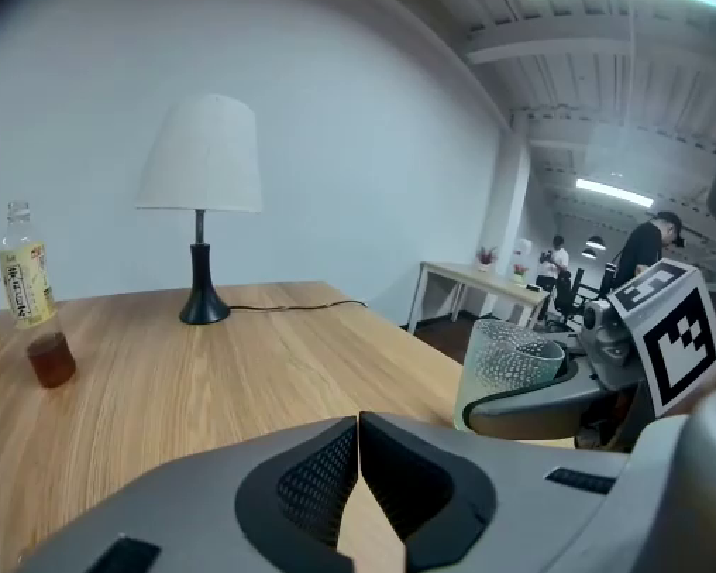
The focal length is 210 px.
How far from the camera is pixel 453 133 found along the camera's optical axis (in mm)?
1505

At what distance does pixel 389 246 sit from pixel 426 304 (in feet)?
2.71

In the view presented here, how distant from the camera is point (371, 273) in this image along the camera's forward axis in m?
1.52

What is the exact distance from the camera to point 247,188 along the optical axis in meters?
0.28

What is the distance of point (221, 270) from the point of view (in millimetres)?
966

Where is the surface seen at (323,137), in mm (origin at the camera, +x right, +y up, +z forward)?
(-188, 806, 1028)

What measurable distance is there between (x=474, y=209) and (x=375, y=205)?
1.33 meters

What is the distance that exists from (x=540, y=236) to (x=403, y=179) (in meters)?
3.81

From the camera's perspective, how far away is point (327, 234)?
1.24m

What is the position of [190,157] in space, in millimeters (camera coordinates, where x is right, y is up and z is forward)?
(-218, 173, 217)

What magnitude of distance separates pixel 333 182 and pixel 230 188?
3.284 feet

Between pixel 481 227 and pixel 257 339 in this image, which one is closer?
pixel 257 339

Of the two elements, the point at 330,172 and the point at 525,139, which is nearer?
the point at 330,172

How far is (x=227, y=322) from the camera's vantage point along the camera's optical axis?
0.35 m

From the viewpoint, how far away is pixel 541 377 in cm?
12.6

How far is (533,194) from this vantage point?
8.987 feet

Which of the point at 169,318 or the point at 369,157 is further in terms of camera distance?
the point at 369,157
